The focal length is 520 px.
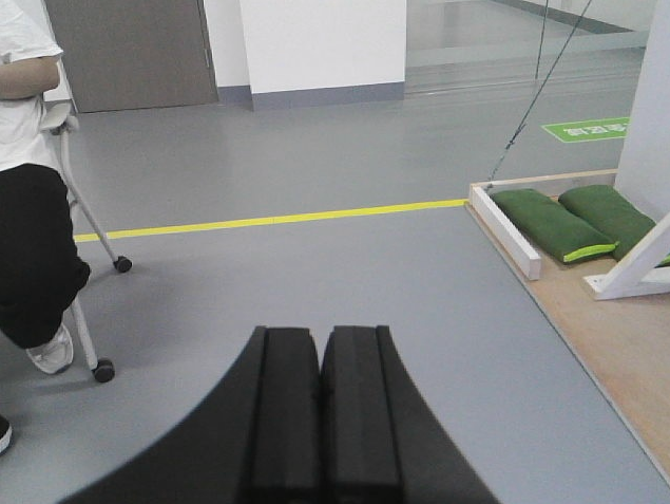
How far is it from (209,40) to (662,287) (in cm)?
283.2

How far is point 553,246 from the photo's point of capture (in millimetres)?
1672

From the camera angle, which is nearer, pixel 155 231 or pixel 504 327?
pixel 504 327

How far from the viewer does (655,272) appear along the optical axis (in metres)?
1.549

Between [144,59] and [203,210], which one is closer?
[203,210]

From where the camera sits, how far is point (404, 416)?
0.099 meters

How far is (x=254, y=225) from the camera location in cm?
201.8

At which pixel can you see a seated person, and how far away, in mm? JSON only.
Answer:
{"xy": [30, 211], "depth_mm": 1068}

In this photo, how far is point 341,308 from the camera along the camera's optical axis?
1568 mm

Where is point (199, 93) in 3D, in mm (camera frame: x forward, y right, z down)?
(3428, -898, -1054)

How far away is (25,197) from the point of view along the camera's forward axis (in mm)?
1066

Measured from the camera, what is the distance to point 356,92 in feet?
10.712

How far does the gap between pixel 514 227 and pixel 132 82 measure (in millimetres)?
2717

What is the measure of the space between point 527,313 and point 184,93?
9.014ft

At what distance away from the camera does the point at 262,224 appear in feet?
6.639

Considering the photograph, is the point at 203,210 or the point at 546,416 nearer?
the point at 546,416

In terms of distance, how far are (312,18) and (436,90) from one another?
92.4 cm

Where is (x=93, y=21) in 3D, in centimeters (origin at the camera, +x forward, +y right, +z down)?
(313.7, -147.9, -140.9)
